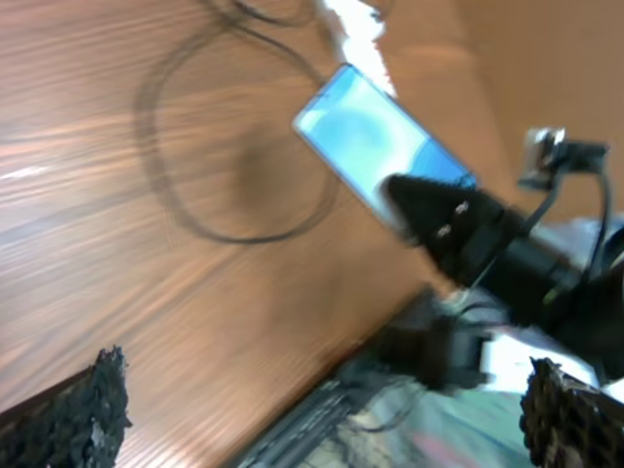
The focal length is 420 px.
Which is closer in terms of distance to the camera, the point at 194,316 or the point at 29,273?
the point at 29,273

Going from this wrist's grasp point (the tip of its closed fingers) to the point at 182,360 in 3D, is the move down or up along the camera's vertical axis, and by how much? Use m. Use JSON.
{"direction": "down", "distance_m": 0.095}

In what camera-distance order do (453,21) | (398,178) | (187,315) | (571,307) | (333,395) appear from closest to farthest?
(571,307)
(398,178)
(187,315)
(333,395)
(453,21)

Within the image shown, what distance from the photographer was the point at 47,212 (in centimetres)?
37.8

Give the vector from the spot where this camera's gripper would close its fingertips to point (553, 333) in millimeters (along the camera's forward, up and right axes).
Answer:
(177, -33, 157)

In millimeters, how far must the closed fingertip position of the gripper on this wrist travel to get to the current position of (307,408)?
442

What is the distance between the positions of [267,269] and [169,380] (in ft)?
0.522

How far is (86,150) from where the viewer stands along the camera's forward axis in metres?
0.404

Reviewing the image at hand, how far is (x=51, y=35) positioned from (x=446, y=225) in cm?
39.4

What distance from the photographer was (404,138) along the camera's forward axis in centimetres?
34.6

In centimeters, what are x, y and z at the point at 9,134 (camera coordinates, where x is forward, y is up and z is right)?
(36.9, 8.5, -25.7)

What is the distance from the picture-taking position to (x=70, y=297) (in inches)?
15.02

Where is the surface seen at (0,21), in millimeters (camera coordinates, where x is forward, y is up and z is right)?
(376, 184, -269)

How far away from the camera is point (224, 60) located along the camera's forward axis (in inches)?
19.97

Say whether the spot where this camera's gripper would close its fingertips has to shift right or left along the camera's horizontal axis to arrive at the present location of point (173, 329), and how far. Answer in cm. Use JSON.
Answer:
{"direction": "left", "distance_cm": 14.3}

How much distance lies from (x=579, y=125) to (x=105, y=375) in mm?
940

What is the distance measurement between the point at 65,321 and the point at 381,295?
15.84 inches

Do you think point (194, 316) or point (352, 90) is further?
point (194, 316)

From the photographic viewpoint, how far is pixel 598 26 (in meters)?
0.719

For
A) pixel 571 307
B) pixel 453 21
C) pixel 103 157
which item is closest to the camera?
pixel 571 307

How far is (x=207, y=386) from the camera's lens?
17.58 inches

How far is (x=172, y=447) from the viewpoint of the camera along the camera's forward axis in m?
0.418

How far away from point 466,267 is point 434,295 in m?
0.417

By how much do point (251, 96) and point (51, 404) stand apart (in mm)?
493

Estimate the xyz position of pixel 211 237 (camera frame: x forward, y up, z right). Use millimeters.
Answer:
(470, -4, -110)

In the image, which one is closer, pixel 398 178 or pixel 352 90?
pixel 398 178

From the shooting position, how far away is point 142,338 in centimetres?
41.3
